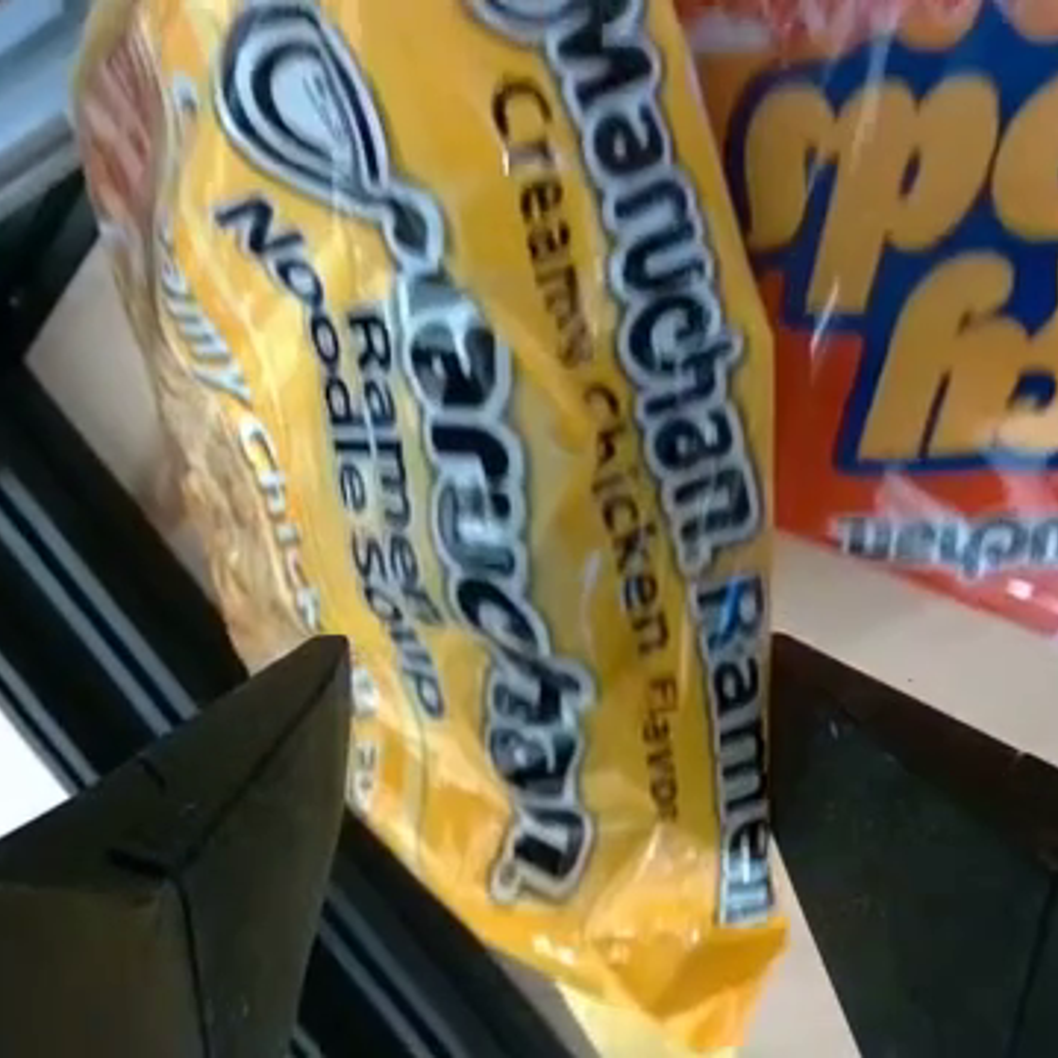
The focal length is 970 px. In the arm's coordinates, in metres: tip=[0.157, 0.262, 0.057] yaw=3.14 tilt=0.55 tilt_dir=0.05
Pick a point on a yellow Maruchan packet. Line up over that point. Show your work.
Yellow Maruchan packet: at (486, 468)
Going straight down, the gripper lands at: (571, 689)
Error right in the image ≈ -0.005 m
Error up in the image ≈ 0.029 m
Image right, in the arm's axes = (cos(yaw), sin(yaw)) = (cos(3.14), sin(3.14)) = (-1.000, 0.002)
Image up, in the arm's axes = (-sin(yaw), cos(yaw)) = (-0.002, -1.000)
Move = error right · image right + error up · image up = -0.005 · (-1.000, 0.002) + 0.029 · (-0.002, -1.000) = (0.005, -0.029) m
New position = tip + move = (0.157, 0.262) + (0.005, -0.029) = (0.162, 0.233) m
Length of the move = √(0.005² + (-0.029)²) = 0.029 m
Lined up before moving (within 0.02 m)? 0.029 ≥ 0.02, so no
